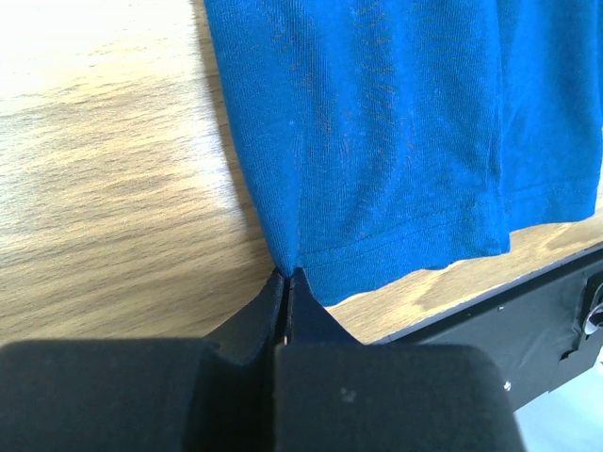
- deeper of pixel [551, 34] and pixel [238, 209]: pixel [551, 34]
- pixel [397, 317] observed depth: 19.6 centimeters
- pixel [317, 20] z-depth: 11.9 centimeters
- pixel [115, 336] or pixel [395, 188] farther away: pixel [395, 188]
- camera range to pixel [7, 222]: 10.3 centimeters
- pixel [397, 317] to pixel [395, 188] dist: 7.6 centimeters
